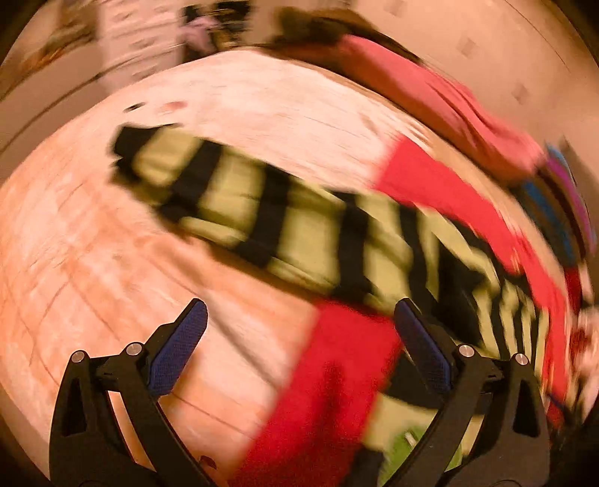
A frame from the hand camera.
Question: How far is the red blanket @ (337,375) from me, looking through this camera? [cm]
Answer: around 14.3 cm

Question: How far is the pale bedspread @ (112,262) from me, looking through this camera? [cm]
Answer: around 15.3 cm

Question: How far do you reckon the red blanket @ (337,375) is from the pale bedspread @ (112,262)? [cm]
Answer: around 20.7 cm

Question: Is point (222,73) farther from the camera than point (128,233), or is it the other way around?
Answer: point (222,73)

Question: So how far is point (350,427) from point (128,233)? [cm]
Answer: around 24.7 cm

